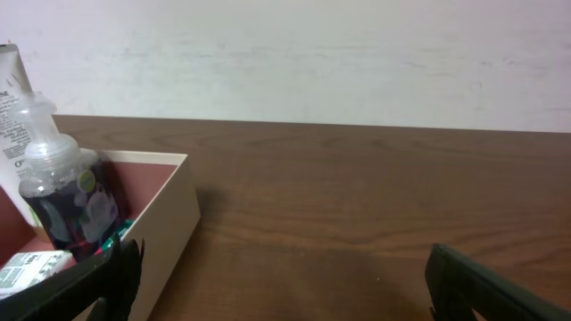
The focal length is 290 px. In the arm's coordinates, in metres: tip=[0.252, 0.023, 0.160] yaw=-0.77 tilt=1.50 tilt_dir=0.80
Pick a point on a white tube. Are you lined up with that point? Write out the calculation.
White tube: pixel (14, 83)
Going straight down, the gripper lands: below the image
Offset right in the image ≈ -0.256 m
Offset up in the image ≈ 0.207 m
Image right, in the arm's axes = (cos(yaw), sin(yaw)) = (cos(-0.77), sin(-0.77)) = (0.718, -0.696)
Image up, in the arm's axes = (-sin(yaw), cos(yaw)) = (0.696, 0.718)
Move = offset right × image right + offset up × image up = -0.256 × (0.718, -0.696) + 0.207 × (0.696, 0.718) = (-0.040, 0.327) m
Goal = tip + move = (0.252, 0.023) + (-0.040, 0.327) = (0.212, 0.350) m
Distance to move = √((-0.040)² + 0.327²) = 0.329 m
Lined up (within 0.02 m)? 0.329 ≥ 0.02, so no
